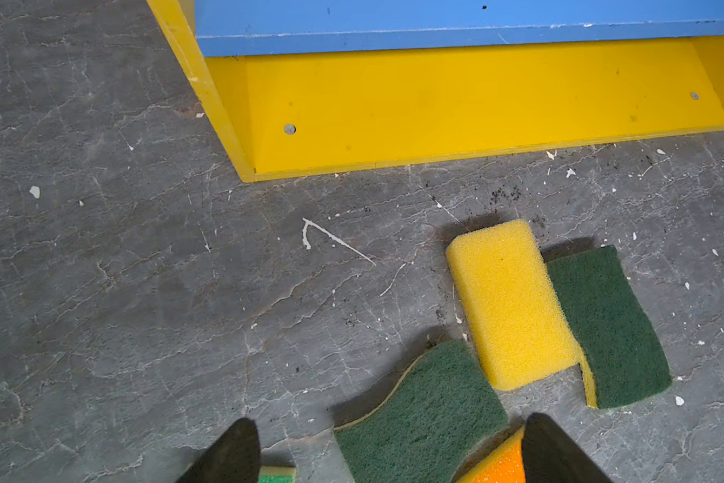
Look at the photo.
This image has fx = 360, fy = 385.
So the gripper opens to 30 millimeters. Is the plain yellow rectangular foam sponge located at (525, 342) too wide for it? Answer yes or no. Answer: Yes.
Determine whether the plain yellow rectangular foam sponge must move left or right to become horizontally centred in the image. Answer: Left.
